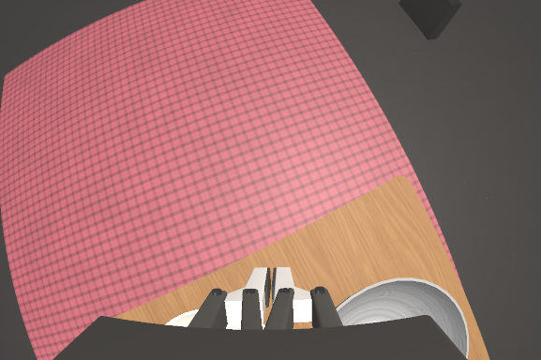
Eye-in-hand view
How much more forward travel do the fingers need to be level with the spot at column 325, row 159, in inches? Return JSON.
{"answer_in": 8.8}
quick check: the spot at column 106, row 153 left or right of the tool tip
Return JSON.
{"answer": "left"}
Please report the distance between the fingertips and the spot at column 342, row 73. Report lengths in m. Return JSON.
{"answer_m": 0.345}
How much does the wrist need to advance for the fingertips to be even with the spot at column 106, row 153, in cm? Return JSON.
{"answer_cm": 20.0}
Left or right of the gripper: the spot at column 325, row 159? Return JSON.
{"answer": "right"}
